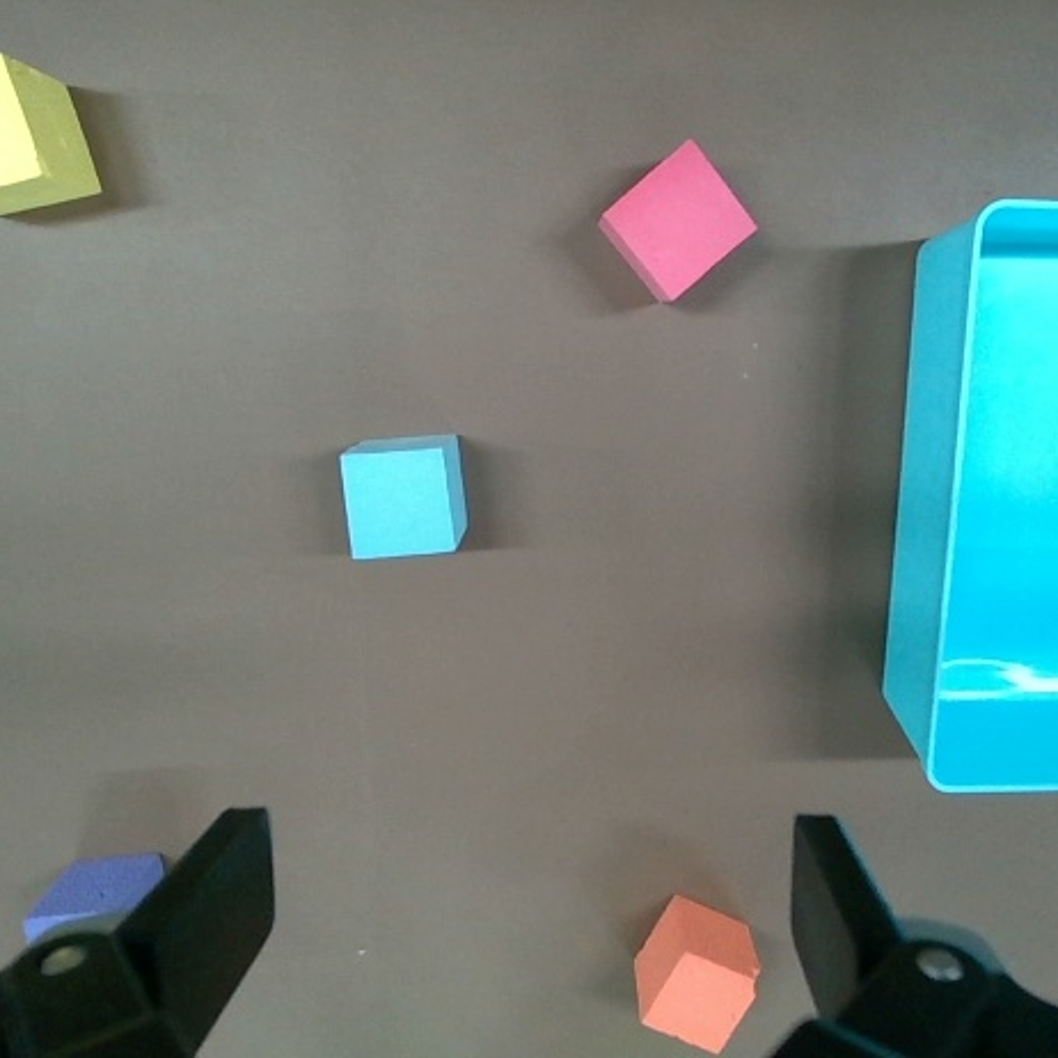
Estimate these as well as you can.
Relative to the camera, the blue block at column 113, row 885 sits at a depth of 22 inches.
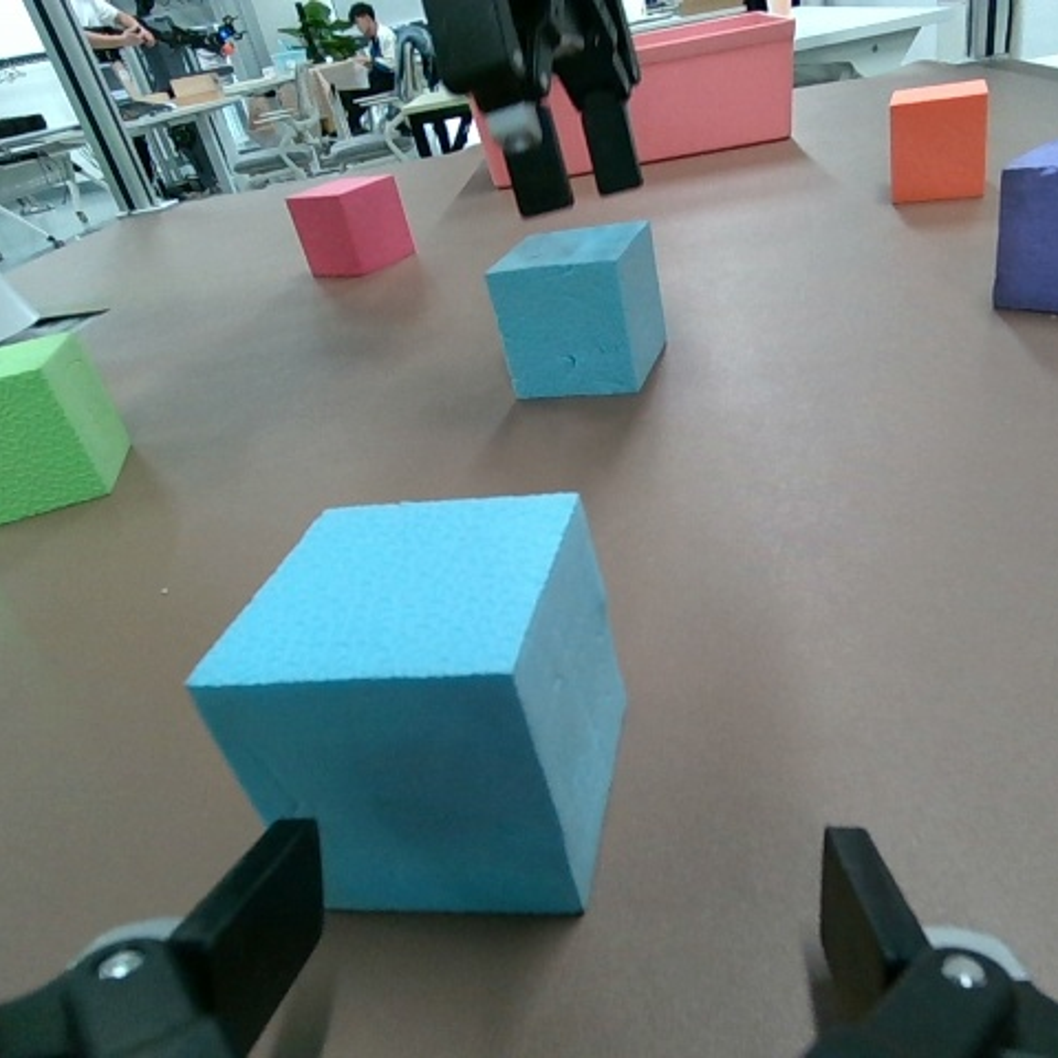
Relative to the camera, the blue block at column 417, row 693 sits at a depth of 5 inches.
